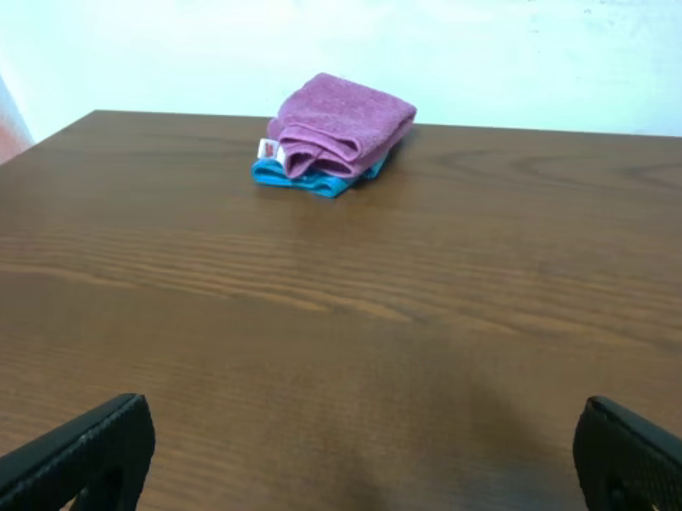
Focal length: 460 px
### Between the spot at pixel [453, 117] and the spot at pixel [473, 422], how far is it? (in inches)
18.0in.

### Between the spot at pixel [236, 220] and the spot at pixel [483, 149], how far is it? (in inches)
11.6in.

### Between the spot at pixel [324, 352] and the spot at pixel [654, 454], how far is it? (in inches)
9.9in.

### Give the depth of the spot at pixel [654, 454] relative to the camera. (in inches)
2.7in.

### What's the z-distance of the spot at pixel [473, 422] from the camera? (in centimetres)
26.1cm.

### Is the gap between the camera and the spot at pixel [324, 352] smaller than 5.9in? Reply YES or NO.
NO.

